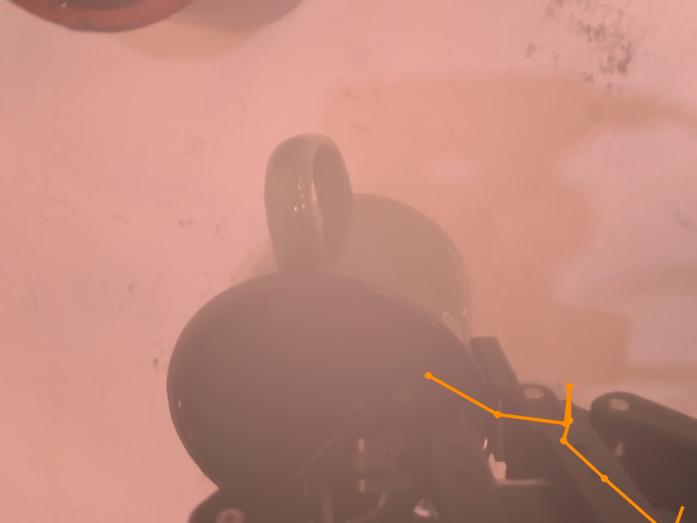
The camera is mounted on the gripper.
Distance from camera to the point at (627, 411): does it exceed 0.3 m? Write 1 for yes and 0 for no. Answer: 0
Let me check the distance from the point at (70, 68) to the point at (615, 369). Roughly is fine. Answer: 0.24 m
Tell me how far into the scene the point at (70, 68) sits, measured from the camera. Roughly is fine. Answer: 0.27 m
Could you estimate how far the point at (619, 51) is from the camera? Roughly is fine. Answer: 0.22 m
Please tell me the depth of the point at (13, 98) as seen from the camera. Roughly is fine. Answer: 0.28 m
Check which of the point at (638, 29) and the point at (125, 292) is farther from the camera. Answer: the point at (125, 292)
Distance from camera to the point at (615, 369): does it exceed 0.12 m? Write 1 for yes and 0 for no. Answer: 1
